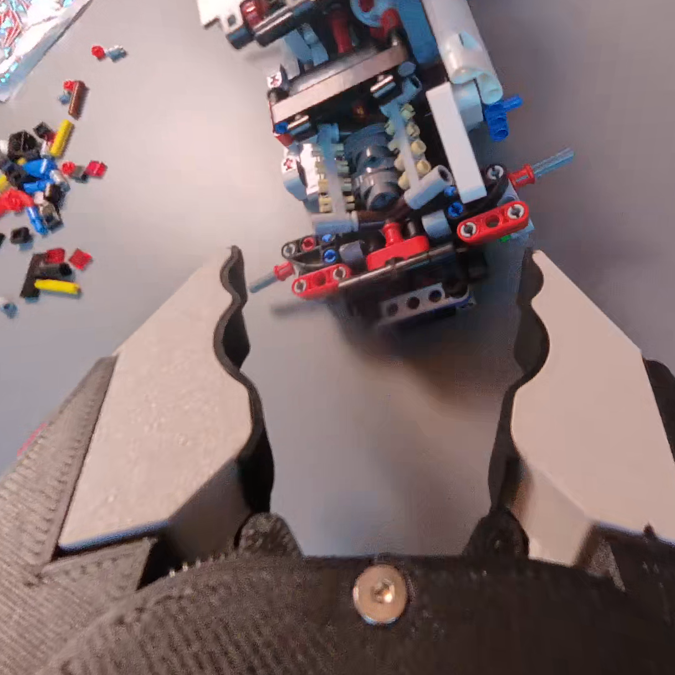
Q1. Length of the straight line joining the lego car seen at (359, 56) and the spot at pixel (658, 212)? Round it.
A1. 13 centimetres

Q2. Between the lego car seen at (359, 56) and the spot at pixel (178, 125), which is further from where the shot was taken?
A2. the spot at pixel (178, 125)

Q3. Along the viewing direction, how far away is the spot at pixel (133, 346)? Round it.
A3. 10 centimetres

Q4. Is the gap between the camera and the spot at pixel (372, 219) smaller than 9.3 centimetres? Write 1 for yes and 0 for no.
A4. 0

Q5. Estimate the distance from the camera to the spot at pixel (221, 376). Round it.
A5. 9 centimetres

